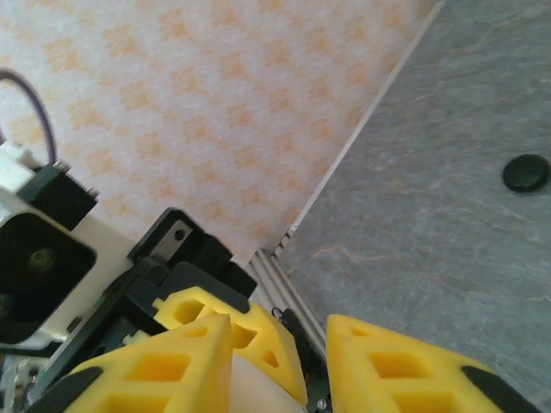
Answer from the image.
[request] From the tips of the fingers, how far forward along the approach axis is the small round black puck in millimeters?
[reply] 312 mm.
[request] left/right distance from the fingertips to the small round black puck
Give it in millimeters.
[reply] Right 300 mm.
